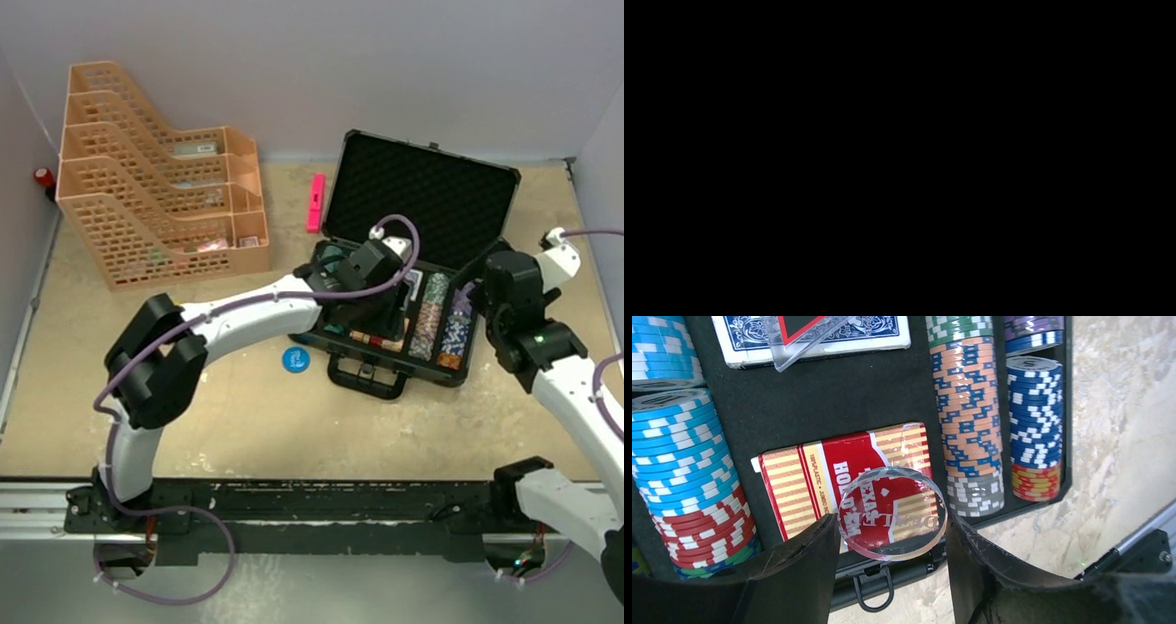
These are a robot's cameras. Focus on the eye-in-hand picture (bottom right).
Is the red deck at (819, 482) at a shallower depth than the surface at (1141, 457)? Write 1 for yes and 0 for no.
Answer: 1
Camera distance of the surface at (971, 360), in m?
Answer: 0.149
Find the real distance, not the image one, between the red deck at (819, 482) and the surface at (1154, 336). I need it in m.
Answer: 0.360
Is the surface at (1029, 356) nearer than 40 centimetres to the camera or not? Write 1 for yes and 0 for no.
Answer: 1
